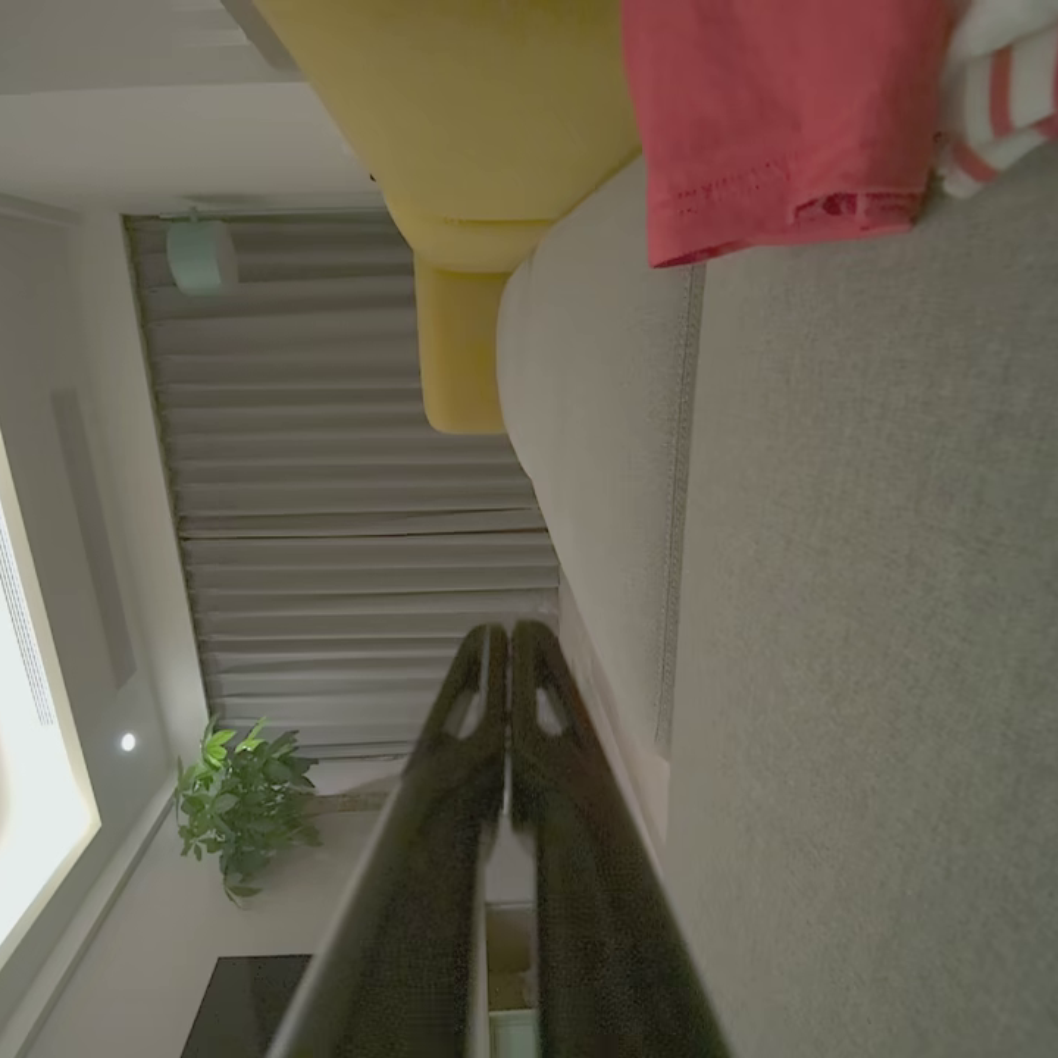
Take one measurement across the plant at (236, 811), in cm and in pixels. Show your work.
Physical size ≈ 59.5 cm
Edge pixels: (176, 818), (306, 805)
Apparent size = √((306 - 176)² + (818 - 805)²) = 131 px
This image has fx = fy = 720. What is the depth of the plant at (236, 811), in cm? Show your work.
Distance from the camera = focal length · physical size / apparent size = 720 · 59.5 / 131 = 327.0 cm
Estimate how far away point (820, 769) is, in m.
0.227
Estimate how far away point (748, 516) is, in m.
0.286
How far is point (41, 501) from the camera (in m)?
3.095
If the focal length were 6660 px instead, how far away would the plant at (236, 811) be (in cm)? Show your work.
Distance from the camera = focal length · physical size / apparent size = 6660 · 59.5 / 131 = 3025.0 cm
